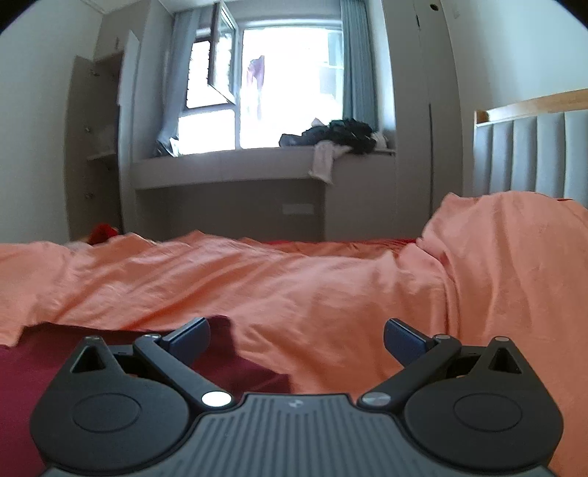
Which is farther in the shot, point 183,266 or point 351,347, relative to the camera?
point 183,266

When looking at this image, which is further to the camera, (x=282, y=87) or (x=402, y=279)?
(x=282, y=87)

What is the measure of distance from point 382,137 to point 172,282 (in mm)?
1693

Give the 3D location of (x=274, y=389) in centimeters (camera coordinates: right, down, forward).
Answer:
(-1.8, 10.8, 20.3)

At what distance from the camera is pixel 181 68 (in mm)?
1788

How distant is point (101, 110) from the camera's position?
165.7 cm

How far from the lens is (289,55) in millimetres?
2230

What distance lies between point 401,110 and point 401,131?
0.159 meters

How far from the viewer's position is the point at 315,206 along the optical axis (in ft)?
7.354

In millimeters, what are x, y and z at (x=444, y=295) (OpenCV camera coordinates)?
(202, 54, 334)

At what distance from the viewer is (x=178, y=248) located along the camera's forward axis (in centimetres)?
71.4

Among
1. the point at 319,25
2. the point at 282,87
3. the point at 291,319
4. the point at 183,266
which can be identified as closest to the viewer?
the point at 291,319

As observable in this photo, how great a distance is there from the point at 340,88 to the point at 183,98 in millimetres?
1484

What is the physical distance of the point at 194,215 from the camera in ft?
7.320

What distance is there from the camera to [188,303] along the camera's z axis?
427mm

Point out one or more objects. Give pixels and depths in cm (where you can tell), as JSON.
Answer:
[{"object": "rumpled orange bedspread", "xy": [330, 286], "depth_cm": 39.5}, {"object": "window ledge", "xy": [239, 165]}, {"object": "garment", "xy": [228, 352], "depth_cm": 23.2}, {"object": "grey padded headboard", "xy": [529, 154]}]

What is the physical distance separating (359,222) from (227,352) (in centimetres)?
161.4

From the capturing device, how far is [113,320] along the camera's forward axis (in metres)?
0.355
